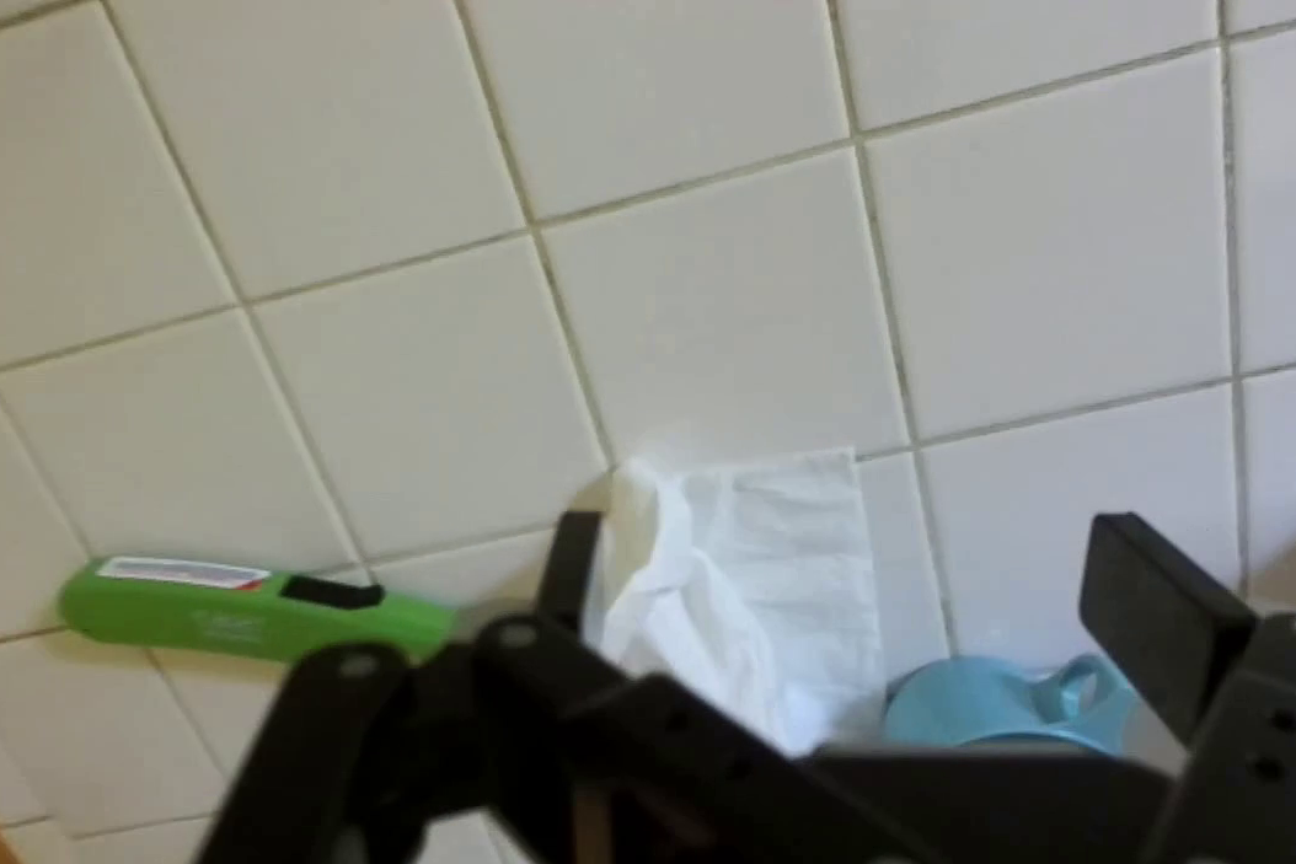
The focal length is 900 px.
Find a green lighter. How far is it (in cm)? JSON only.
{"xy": [164, 604], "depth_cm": 35.6}
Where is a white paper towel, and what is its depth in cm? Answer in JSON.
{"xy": [738, 573], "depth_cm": 35.3}
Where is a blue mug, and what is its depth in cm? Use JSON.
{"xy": [973, 698], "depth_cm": 32.1}
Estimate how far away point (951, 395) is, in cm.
32.6
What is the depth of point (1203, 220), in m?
0.297
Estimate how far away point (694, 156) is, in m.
0.298
